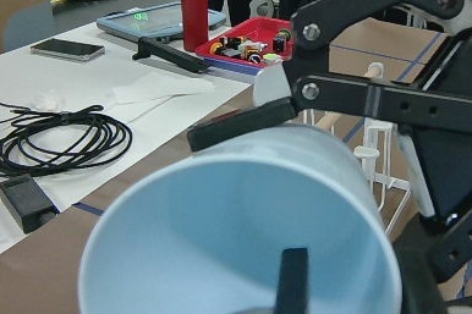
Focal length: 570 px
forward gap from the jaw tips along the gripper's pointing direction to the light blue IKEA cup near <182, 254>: 1.0 in
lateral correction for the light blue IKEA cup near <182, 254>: left
